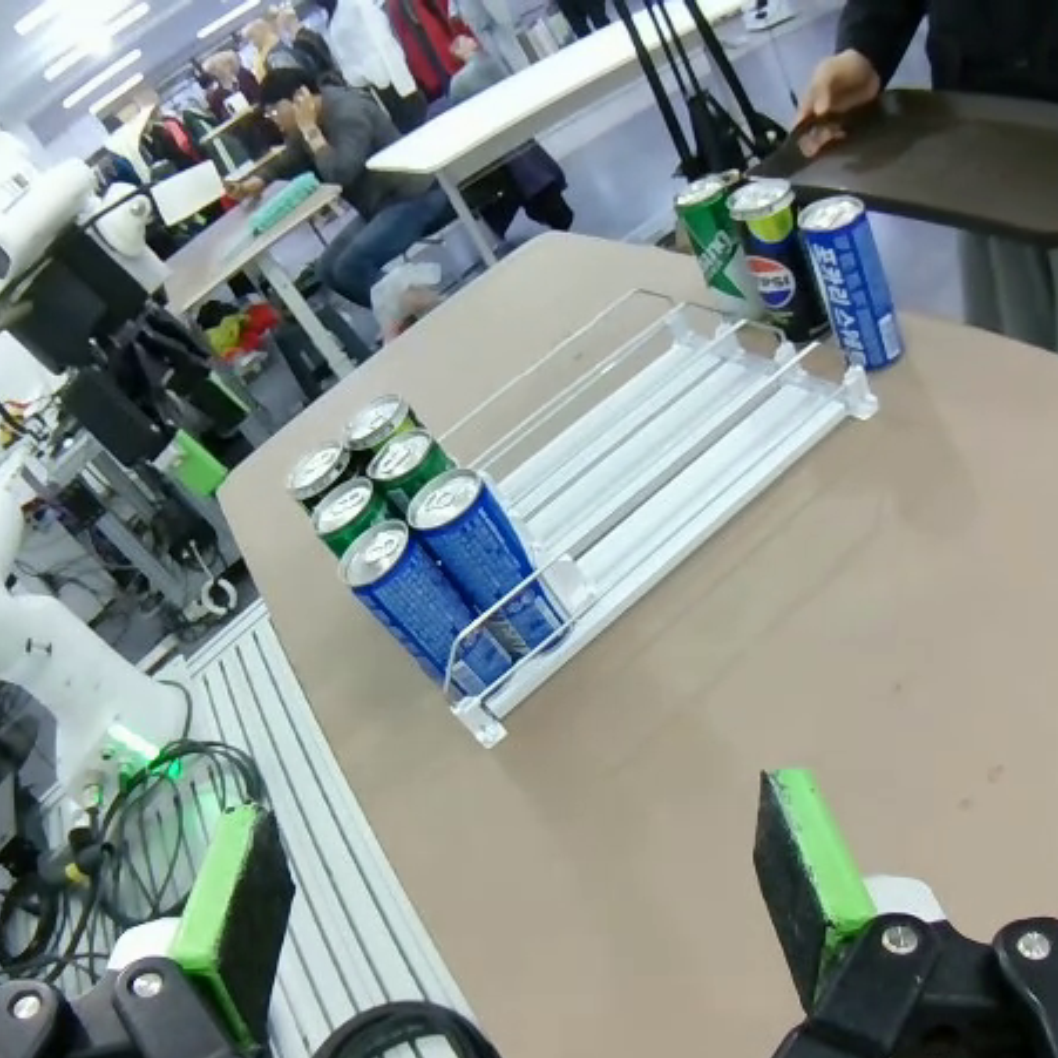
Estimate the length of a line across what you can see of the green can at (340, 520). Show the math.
Real size ≈ 4.8 cm
Edges: (319, 537), (377, 492)
Size in pixels = √((377 - 319)² + (537 - 492)²) = 73 px
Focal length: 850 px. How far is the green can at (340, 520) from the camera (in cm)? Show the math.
Distance = focal length × real size / size in pixels = 850 × 4.8 / 73 = 55.9 cm
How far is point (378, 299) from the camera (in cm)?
235.0
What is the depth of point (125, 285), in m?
0.416
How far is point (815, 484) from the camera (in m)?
0.578
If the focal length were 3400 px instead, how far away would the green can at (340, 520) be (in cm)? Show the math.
Distance = focal length × real size / size in pixels = 3400 × 4.8 / 73 = 223.6 cm
